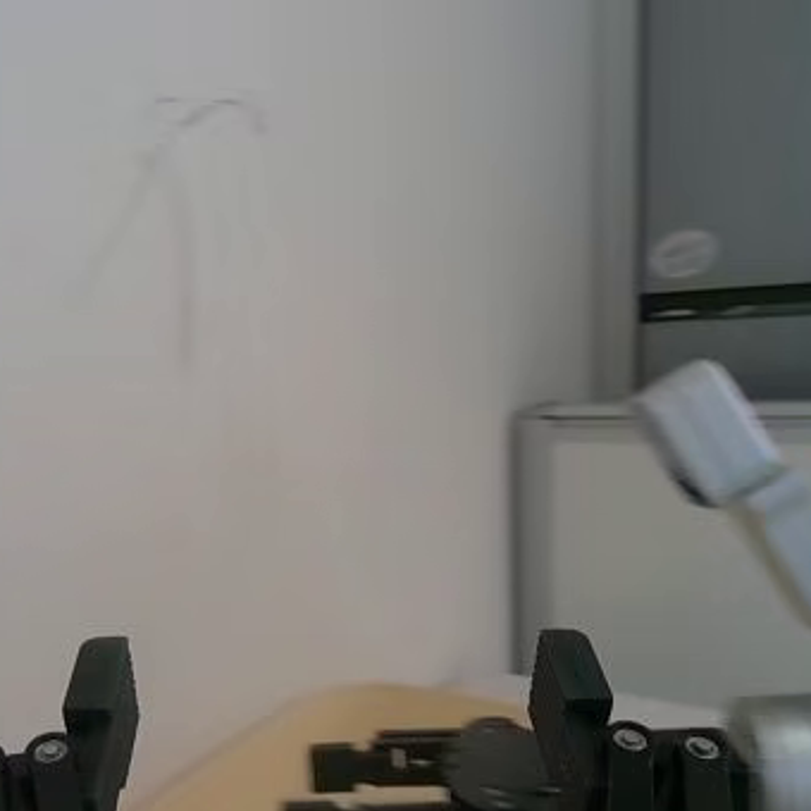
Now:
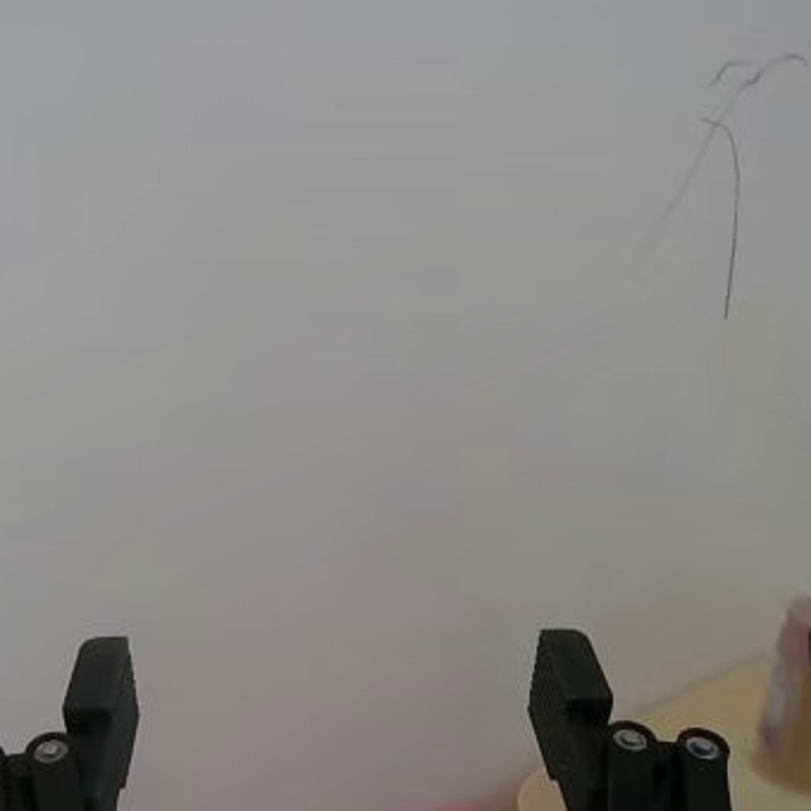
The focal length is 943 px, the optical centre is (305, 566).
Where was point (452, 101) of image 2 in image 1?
out of view
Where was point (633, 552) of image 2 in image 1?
hidden
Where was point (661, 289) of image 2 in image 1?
[107, 342]
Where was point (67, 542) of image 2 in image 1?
out of view
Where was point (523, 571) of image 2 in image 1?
out of view
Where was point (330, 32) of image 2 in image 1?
out of view
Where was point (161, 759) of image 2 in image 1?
out of view
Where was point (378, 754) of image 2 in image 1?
out of view
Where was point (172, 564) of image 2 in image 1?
out of view
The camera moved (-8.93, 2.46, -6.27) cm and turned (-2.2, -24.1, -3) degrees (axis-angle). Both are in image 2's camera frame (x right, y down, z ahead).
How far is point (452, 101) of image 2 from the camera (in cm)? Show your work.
Match in image 1: out of view, so can't triangulate
Estimated depth: about 40.3 cm
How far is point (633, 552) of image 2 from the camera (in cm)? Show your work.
Match in image 1: hidden, so can't triangulate
Estimated depth: about 54.3 cm
